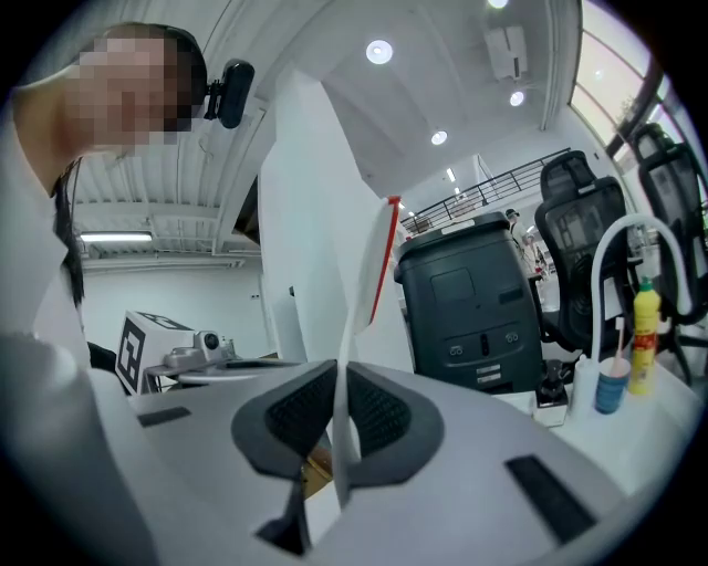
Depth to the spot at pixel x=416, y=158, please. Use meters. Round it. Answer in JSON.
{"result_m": 4.27}
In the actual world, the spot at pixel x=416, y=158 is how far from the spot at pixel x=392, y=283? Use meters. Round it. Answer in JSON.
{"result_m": 5.69}
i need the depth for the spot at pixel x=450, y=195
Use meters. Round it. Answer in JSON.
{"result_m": 5.14}
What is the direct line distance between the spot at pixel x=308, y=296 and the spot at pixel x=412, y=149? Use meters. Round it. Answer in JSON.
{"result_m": 5.62}
